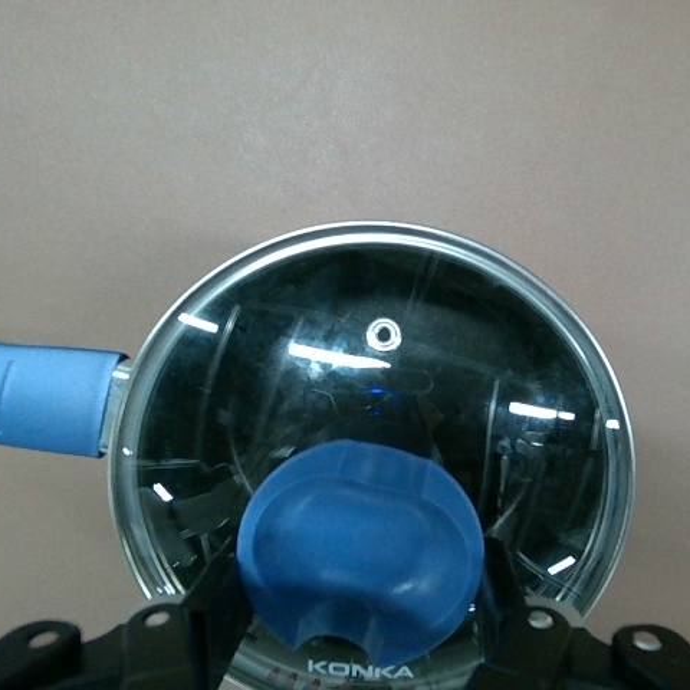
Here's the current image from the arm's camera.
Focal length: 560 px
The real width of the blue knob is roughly 0.059 metres.
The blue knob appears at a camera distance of 0.128 metres.
